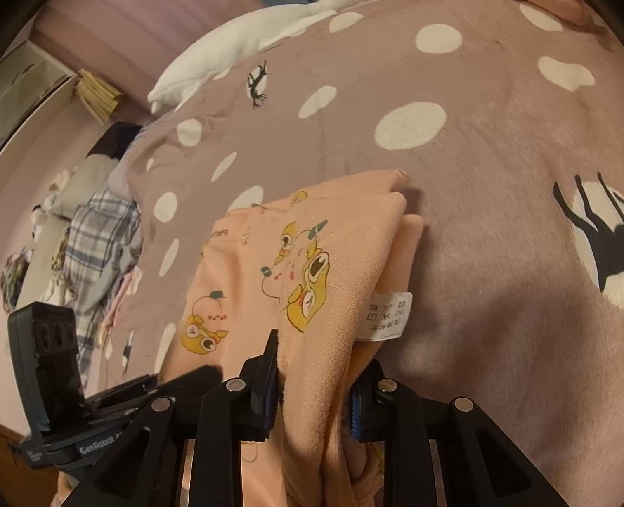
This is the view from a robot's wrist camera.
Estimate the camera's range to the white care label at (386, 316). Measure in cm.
8.6
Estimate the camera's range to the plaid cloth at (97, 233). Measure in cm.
69.5
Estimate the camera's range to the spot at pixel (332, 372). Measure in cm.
7.2
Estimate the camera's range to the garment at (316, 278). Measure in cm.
9.8
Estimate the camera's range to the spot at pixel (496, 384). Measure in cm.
7.1
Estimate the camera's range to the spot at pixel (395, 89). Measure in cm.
22.2
